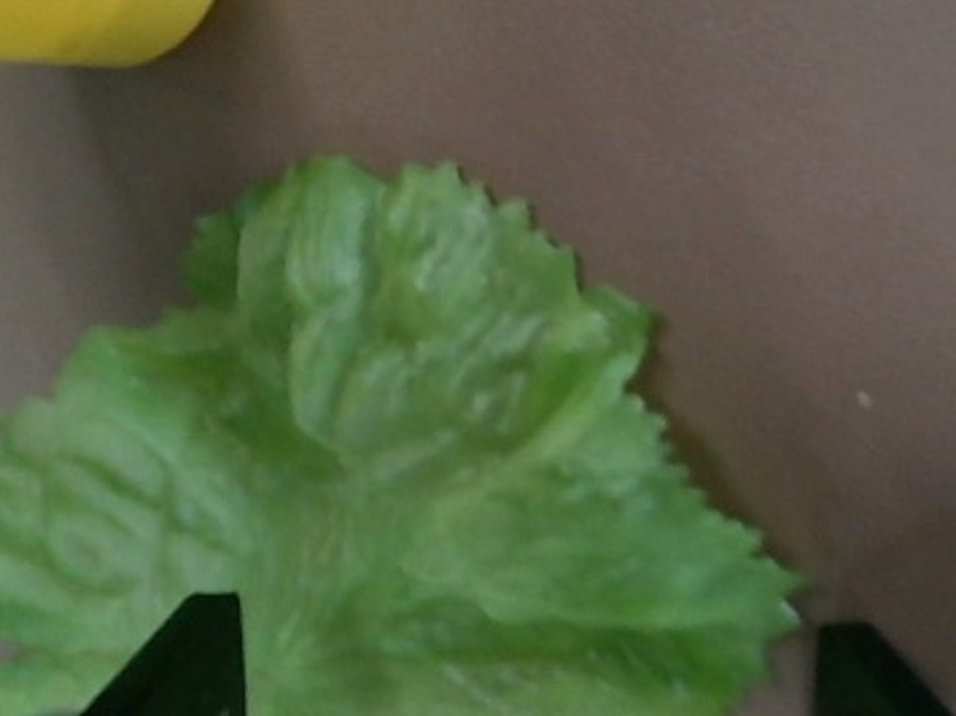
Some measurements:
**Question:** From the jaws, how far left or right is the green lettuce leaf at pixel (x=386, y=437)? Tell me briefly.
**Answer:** Maybe 2.3 centimeters to the left.

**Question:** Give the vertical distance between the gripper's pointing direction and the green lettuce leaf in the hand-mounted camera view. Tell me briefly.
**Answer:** You need 3.3 centimeters up.

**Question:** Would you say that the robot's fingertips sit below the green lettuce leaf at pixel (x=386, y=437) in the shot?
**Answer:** Yes.

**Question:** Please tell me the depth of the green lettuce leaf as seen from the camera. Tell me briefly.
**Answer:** 15.4 centimeters or so.

